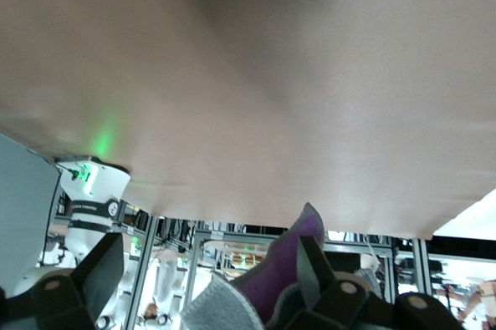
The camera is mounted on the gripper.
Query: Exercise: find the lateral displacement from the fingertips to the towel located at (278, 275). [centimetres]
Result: right: 4.2
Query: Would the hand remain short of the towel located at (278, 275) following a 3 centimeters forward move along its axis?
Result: Yes.
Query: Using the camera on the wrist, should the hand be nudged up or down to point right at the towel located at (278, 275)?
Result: down
